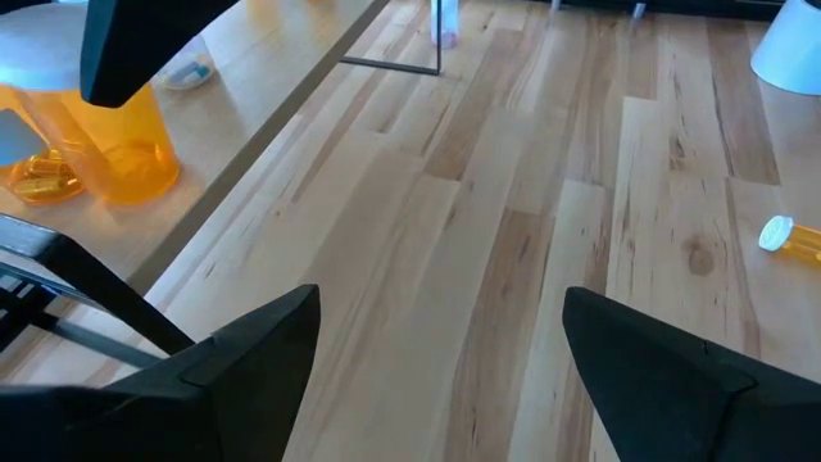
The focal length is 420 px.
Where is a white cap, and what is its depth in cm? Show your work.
Position in the image: (776, 230)
Edge pixels: (767, 249), (784, 216)
Span in pixels = sqrt((784 - 767)^2 + (249 - 216)^2) = 37 px
True span: about 2.7 cm
Distance from the camera = focal length * true span / span in pixels = 420 * 2.7 / 37 = 30.6 cm
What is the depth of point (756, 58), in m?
0.462
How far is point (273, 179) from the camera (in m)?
0.405
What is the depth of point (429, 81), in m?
0.492
